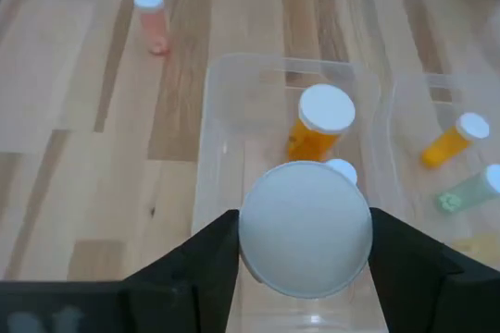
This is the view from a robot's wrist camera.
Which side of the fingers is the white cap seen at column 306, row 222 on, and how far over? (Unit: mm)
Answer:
right 4 millimeters
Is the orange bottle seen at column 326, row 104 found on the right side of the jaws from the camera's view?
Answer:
yes
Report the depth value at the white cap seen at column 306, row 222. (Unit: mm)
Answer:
roughly 98 millimeters
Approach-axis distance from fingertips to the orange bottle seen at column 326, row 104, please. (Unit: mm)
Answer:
roughly 143 millimeters
